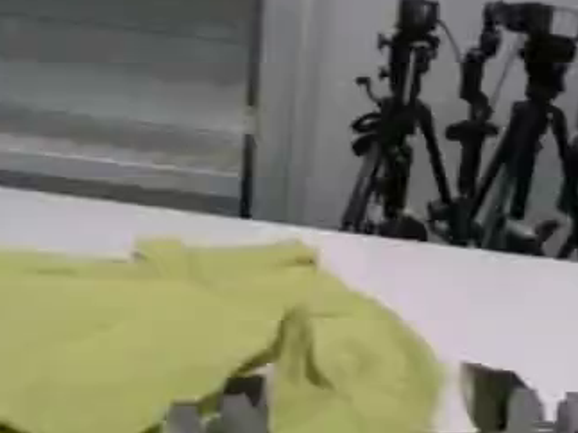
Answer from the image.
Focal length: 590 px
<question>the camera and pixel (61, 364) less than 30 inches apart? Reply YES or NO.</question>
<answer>YES</answer>
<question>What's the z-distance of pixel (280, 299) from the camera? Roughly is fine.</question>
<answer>That's 17 inches.</answer>
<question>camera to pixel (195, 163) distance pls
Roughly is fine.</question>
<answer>Roughly 45 inches from the viewpoint.</answer>
